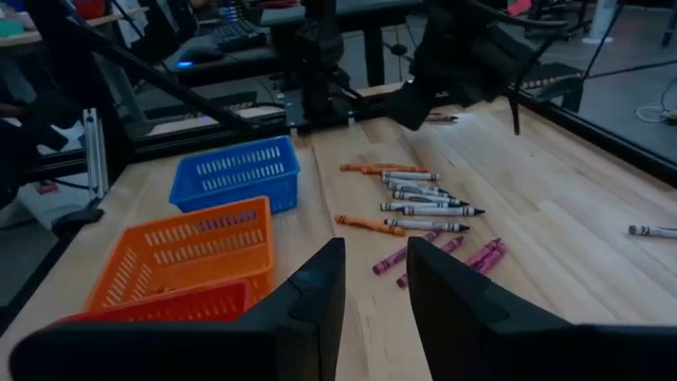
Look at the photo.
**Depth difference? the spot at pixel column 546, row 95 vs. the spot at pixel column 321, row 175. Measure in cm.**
8.1 centimetres.

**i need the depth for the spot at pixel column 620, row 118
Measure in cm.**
226.8 centimetres.

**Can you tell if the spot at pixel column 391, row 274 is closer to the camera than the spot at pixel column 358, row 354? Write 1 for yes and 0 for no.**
0

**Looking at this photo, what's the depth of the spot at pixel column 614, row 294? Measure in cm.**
28.5 centimetres.

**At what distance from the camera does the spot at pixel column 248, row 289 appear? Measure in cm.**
26.5 centimetres.

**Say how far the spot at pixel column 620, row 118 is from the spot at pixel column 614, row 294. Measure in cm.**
262.7 centimetres.

